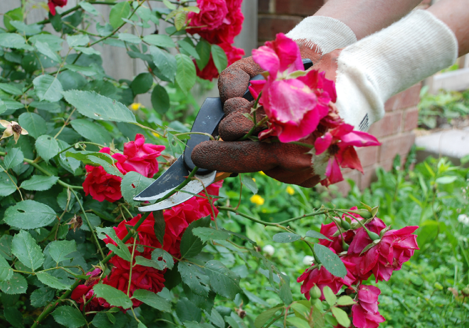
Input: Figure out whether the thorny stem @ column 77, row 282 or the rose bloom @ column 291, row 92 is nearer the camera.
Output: rose bloom
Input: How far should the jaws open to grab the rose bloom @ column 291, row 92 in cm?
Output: 7.1
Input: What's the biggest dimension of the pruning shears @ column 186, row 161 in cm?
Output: 20.7
